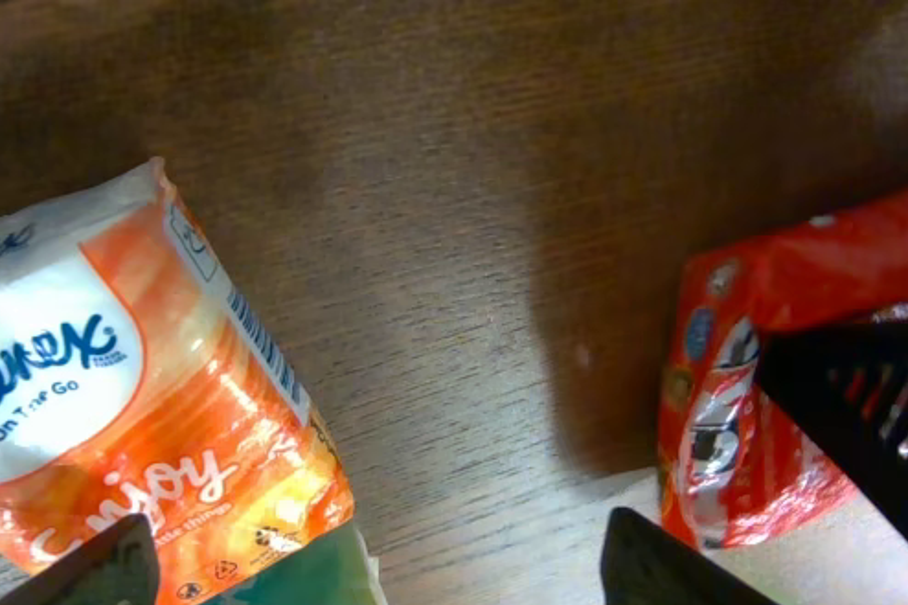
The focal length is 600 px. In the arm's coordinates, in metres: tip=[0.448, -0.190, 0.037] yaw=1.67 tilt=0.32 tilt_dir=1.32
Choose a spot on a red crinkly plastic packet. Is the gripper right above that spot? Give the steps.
Red crinkly plastic packet: at (870, 265)
Going straight down, the gripper lands at: (342, 443)
Error right in the picture ≈ 0.124 m
Error up in the picture ≈ 0.022 m
Picture right, in the arm's axes = (cos(yaw), sin(yaw)) = (cos(1.67), sin(1.67)) = (-0.099, 0.995)
Picture up, in the arm's axes = (-sin(yaw), cos(yaw)) = (-0.995, -0.099)
Move = error right × picture right + error up × picture up = 0.124 × (-0.099, 0.995) + 0.022 × (-0.995, -0.099) = (-0.034, 0.121) m
New position = tip + move = (0.448, -0.190) + (-0.034, 0.121) = (0.414, -0.069) m
Length of the move = √((-0.034)² + 0.121²) = 0.126 m
Lined up (within 0.02 m)? 0.126 ≥ 0.02, so no
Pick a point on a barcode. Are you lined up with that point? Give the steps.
Barcode: at (265, 346)
Going straight down, the gripper lands at: (342, 443)
Error right in the picture ≈ -0.013 m
Error up in the picture ≈ 0.025 m
Picture right, in the arm's axes = (cos(yaw), sin(yaw)) = (cos(1.67), sin(1.67)) = (-0.099, 0.995)
Picture up, in the arm's axes = (-sin(yaw), cos(yaw)) = (-0.995, -0.099)
Move = error right × picture right + error up × picture up = -0.013 × (-0.099, 0.995) + 0.025 × (-0.995, -0.099) = (-0.024, -0.015) m
New position = tip + move = (0.448, -0.190) + (-0.024, -0.015) = (0.424, -0.205) m
Length of the move = √((-0.024)² + (-0.015)²) = 0.028 m
Lined up (within 0.02 m)? 0.028 ≥ 0.02, so no
